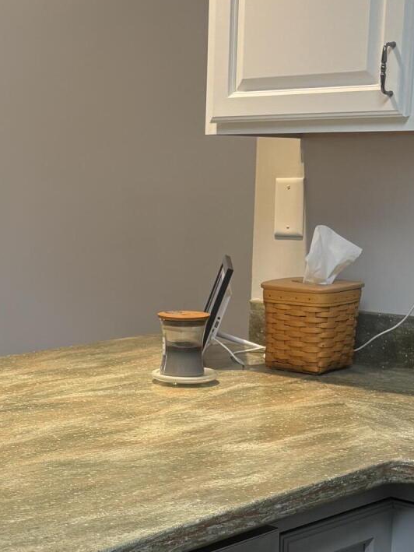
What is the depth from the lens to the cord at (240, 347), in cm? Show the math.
Edges: (211, 342), (264, 358)
Physical size parallel to the image plane ~ 11.6 cm
Size in pixels = sqrt((264 - 211)**2 + (358 - 342)**2) = 55 px
Focal length ~ 1170 px
Depth = focal length * physical size / size in pixels = 1170 * 11.6 / 55 = 246.8 cm
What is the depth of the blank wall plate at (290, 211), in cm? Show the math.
Edges: (289, 176), (288, 239)
Physical size parallel to the image plane ~ 13.1 cm
Size in pixels = sqrt((289 - 288)**2 + (239 - 176)**2) = 63 px
Depth = focal length * physical size / size in pixels = 1170 * 13.1 / 63 = 243.3 cm
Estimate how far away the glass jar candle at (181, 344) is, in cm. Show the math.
Edges: (184, 310), (184, 387)
Physical size parallel to the image plane ~ 14.8 cm
Size in pixels = 387 - 310 = 77 px
Depth = focal length * physical size / size in pixels = 1170 * 14.8 / 77 = 224.9 cm
